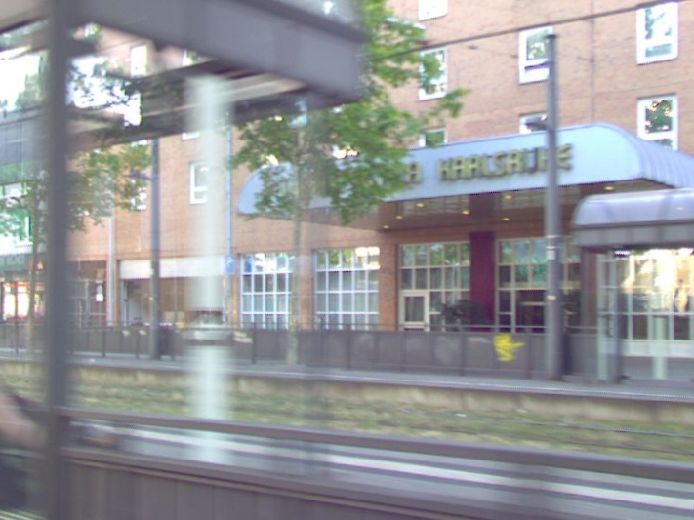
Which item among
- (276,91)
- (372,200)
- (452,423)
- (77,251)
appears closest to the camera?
(77,251)

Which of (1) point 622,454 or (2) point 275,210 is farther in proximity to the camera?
(2) point 275,210

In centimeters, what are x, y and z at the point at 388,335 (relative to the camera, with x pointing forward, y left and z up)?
(3486, -146, -263)

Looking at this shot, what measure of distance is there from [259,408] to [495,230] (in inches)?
715

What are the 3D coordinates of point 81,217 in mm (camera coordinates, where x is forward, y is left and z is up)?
(3322, 919, 145)

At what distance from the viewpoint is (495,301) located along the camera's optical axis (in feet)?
107

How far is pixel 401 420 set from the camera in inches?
563

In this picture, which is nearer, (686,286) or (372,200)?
(372,200)

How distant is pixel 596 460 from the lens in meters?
10.3

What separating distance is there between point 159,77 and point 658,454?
24.7ft

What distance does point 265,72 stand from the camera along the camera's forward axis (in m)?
5.00

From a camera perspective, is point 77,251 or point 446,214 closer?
point 77,251

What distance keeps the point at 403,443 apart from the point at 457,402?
157 inches

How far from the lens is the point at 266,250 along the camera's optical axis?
38.4 meters

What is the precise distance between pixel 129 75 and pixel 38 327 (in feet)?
8.14

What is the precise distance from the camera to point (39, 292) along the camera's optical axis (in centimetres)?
320

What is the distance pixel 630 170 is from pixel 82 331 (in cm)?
2040

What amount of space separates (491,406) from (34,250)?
12.7 meters

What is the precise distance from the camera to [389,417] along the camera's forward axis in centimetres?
1436

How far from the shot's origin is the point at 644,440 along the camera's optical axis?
1207 cm

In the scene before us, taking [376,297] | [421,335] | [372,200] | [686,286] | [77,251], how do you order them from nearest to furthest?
[77,251] < [421,335] < [372,200] < [686,286] < [376,297]

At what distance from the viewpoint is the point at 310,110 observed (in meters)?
4.33

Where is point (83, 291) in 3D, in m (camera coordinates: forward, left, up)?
(3.28, 0.90, -0.10)
